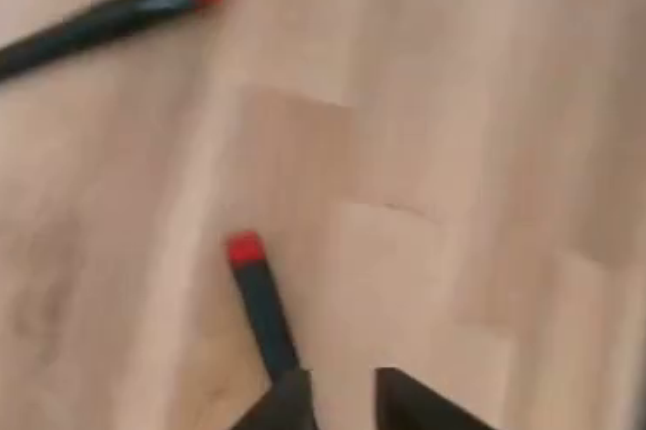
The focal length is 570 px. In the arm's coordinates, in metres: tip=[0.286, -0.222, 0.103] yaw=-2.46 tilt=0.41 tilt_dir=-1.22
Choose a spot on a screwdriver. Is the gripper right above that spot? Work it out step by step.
Screwdriver: pixel (117, 16)
Going straight down, the gripper lands at: (280, 360)
Offset right in the picture ~ -0.059 m
Offset up in the picture ~ 0.125 m
Picture right, in the arm's axes = (cos(yaw), sin(yaw)) = (cos(-2.46), sin(-2.46)) = (-0.777, -0.630)
Picture up, in the arm's axes = (-sin(yaw), cos(yaw)) = (0.630, -0.777)
Move = offset right * picture right + offset up * picture up = -0.059 * (-0.777, -0.630) + 0.125 * (0.630, -0.777) = (0.125, -0.060) m
Target = tip + move = (0.286, -0.222) + (0.125, -0.060) = (0.411, -0.282) m
Distance to move = sqrt(0.125**2 + (-0.060)**2) = 0.139 m
Lined up (within 0.02 m)? 0.139 >= 0.02, so no
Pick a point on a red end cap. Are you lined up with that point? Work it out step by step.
Red end cap: pixel (244, 242)
Going straight down, the gripper lands at: (280, 360)
Offset right in the picture ~ -0.013 m
Offset up in the picture ~ 0.044 m
Picture right, in the arm's axes = (cos(yaw), sin(yaw)) = (cos(-2.46), sin(-2.46)) = (-0.777, -0.630)
Picture up, in the arm's axes = (-sin(yaw), cos(yaw)) = (0.630, -0.777)
Move = offset right * picture right + offset up * picture up = -0.013 * (-0.777, -0.630) + 0.044 * (0.630, -0.777) = (0.038, -0.026) m
Target = tip + move = (0.286, -0.222) + (0.038, -0.026) = (0.324, -0.248) m
Distance to move = sqrt(0.038**2 + (-0.026)**2) = 0.046 m
Lined up (within 0.02 m)? 0.046 >= 0.02, so no
